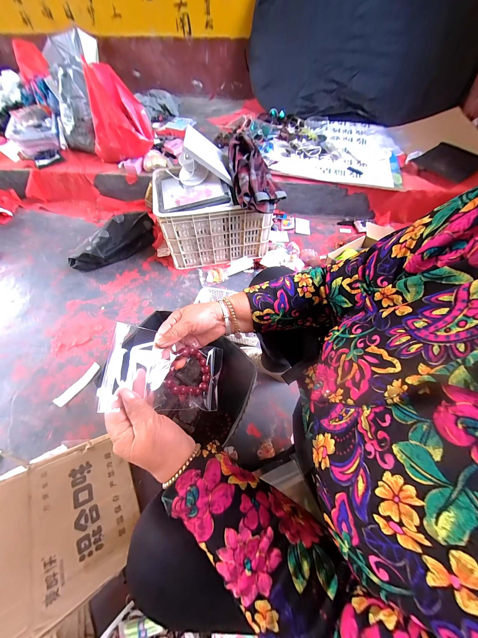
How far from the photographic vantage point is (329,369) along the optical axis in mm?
278

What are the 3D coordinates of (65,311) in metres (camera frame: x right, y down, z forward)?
(-0.780, -0.033, 0.953)

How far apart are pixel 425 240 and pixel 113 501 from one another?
752 mm

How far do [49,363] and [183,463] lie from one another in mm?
924

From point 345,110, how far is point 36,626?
100.47 inches

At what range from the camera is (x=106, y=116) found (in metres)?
1.064

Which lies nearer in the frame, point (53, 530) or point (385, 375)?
point (385, 375)

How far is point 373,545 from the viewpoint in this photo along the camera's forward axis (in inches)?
6.59

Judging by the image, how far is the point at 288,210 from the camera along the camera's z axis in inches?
48.73

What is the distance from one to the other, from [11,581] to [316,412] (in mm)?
634

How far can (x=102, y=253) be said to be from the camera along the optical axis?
1035 mm

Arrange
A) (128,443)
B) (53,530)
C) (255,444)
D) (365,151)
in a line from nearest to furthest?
1. (128,443)
2. (53,530)
3. (255,444)
4. (365,151)

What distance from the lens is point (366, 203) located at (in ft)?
3.939

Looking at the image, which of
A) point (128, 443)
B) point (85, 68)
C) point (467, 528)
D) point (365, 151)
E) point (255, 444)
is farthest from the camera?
point (365, 151)

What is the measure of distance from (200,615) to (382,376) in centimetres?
32.0

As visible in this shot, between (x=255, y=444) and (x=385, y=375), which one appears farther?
(x=255, y=444)

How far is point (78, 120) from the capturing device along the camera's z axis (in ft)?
4.038

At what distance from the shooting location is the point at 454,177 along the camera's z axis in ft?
3.858

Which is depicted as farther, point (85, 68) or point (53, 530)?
point (85, 68)

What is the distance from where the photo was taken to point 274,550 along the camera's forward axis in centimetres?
20.4

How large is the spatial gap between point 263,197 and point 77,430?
1063 millimetres

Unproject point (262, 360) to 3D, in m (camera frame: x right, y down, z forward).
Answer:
(0.085, 0.148, 0.759)

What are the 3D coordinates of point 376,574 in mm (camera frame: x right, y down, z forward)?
(106, 195, 163)
